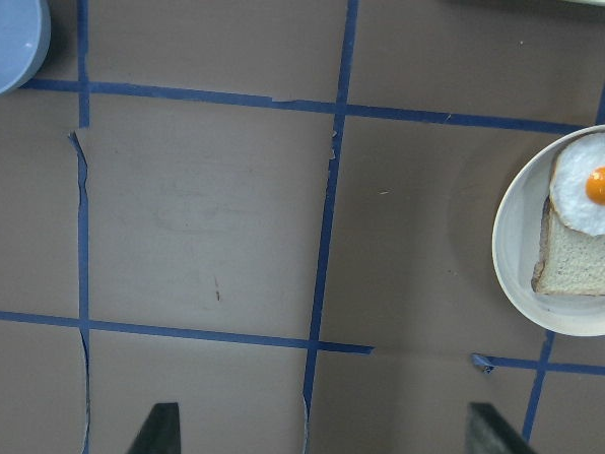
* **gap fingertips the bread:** 38.8 centimetres
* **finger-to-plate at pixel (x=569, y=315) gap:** 40.6 centimetres
